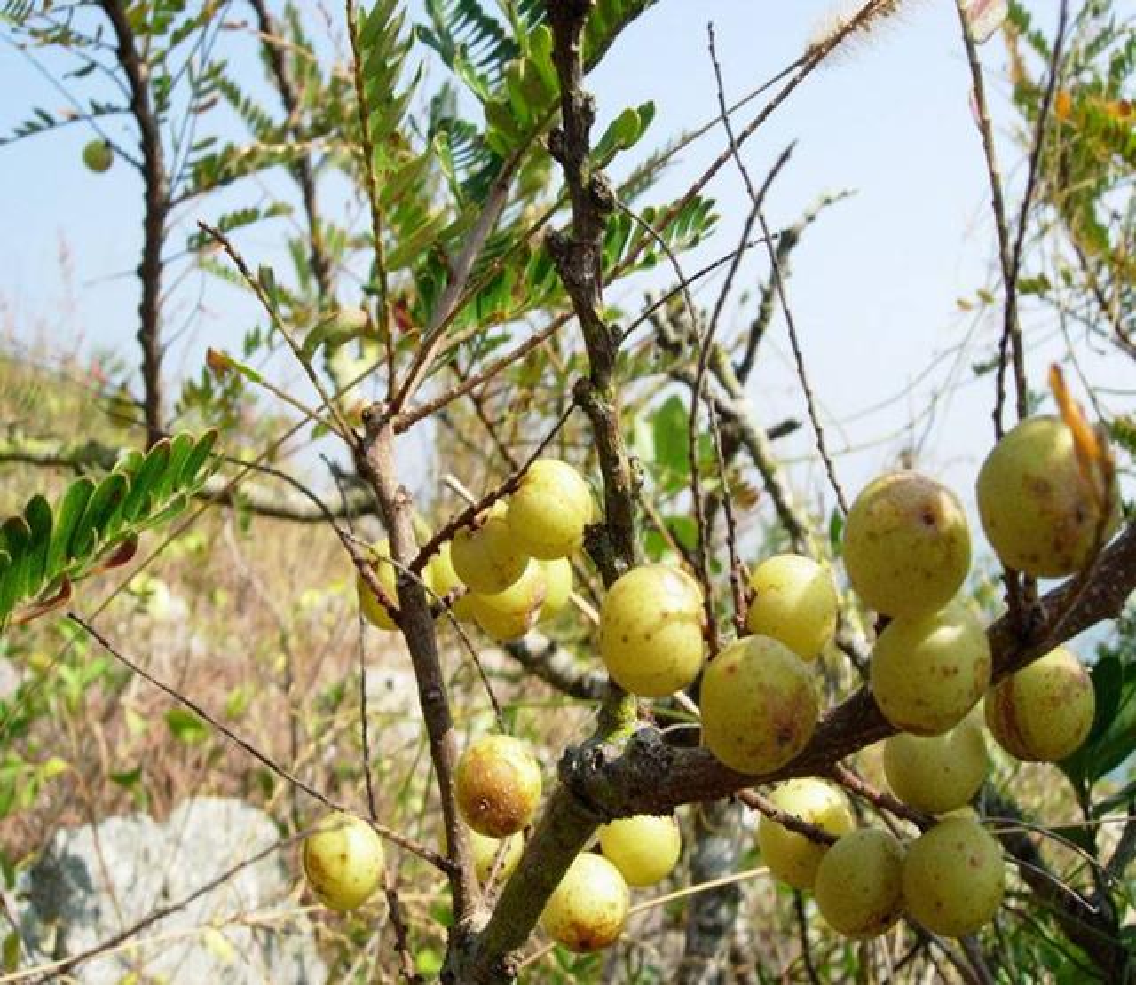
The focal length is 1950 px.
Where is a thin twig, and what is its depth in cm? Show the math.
Pixel: (252, 748)
Edge pixels: (68, 616), (448, 868)
Apparent size = sqrt((448 - 68)^2 + (868 - 616)^2) = 456 px
Real size: about 8.4 cm
Depth = focal length * real size / apparent size = 1950 * 8.4 / 456 = 35.9 cm
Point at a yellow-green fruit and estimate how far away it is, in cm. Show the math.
Pixel: (1039, 501)
Edge pixels: (1023, 421), (1055, 577)
Apparent size = sqrt((1055 - 1023)^2 + (577 - 421)^2) = 159 px
Real size: about 2.2 cm
Depth = focal length * real size / apparent size = 1950 * 2.2 / 159 = 27.0 cm
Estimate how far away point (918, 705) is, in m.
0.279
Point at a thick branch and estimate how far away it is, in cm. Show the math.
Pixel: (421, 650)
Edge pixels: (373, 405), (458, 937)
Apparent size = sqrt((458 - 373)^2 + (937 - 405)^2) = 539 px
Real size: about 10.4 cm
Depth = focal length * real size / apparent size = 1950 * 10.4 / 539 = 37.6 cm
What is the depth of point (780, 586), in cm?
31.7
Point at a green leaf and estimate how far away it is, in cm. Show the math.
Pixel: (38, 542)
Edge pixels: (34, 593), (39, 496)
Apparent size = sqrt((39 - 34)^2 + (593 - 496)^2) = 97 px
Real size: about 1.8 cm
Depth = focal length * real size / apparent size = 1950 * 1.8 / 97 = 36.2 cm
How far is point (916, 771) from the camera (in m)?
0.316
